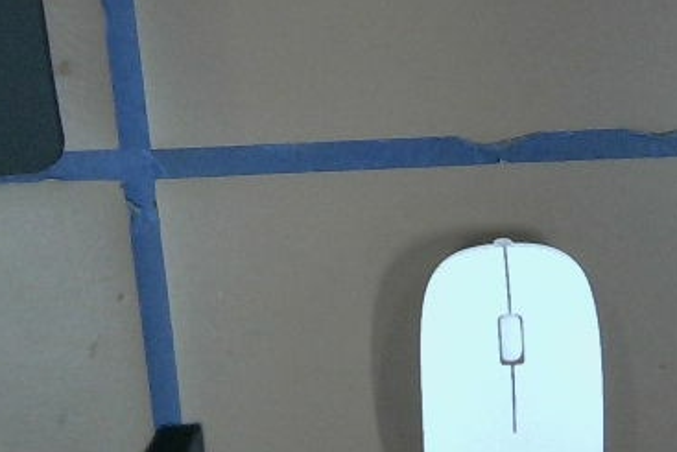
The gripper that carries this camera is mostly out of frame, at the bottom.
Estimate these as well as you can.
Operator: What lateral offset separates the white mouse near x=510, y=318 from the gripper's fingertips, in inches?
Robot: I'd say 0.9 inches to the right.
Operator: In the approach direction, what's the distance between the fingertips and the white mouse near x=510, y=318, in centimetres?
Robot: Roughly 11.0 centimetres ahead of the tips.
